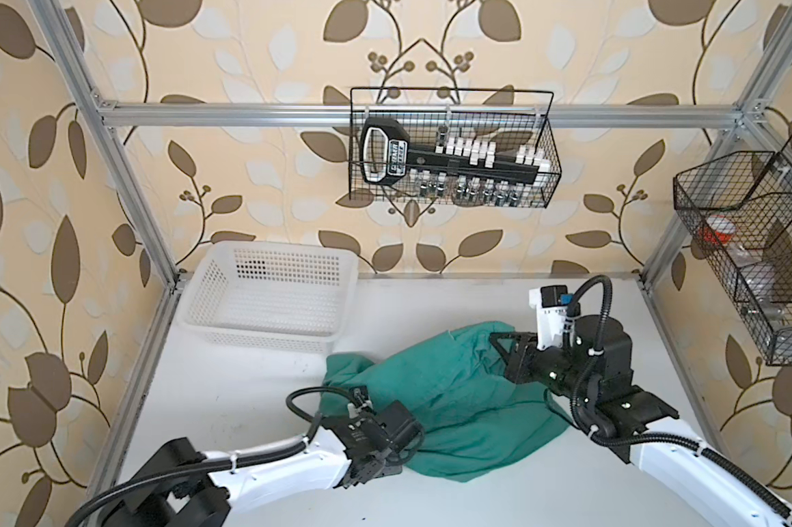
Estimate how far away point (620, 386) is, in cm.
63.2
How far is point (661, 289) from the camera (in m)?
1.24
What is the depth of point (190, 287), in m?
1.08
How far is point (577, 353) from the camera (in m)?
0.64
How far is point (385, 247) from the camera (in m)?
1.20
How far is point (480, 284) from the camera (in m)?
1.22
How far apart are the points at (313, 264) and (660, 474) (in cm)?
82.4
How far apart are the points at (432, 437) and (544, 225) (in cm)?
56.1
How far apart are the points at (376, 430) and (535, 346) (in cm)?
25.3
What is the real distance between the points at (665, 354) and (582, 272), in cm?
28.8
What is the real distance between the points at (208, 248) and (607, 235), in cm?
92.9
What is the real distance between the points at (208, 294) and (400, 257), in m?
0.46
